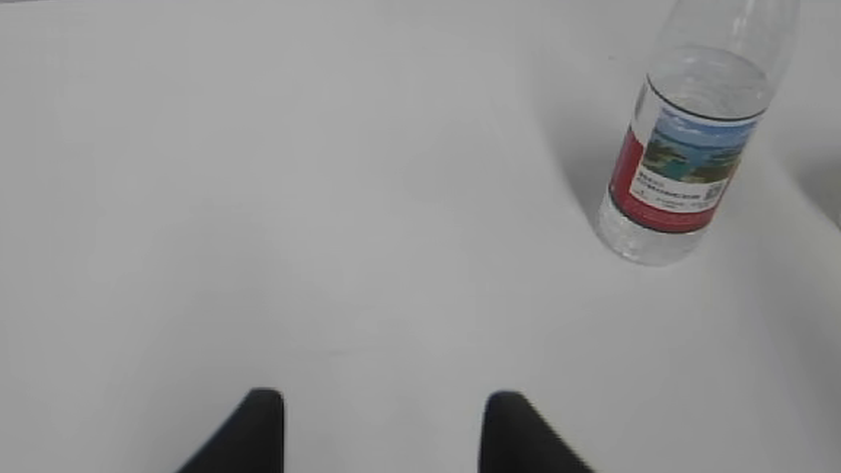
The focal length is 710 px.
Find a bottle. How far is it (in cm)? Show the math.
Location: (696, 99)
Edge pixels: (650, 51), (766, 108)
Size in the image = √((766 − 650)² + (108 − 51)²) = 129 px
Physical size ≈ 6.4 cm
Distance = focal length × physical size / size in the image = 710 × 6.4 / 129 = 35.2 cm
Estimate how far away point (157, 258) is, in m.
0.455
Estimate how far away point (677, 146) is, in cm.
37.5
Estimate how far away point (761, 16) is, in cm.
33.4
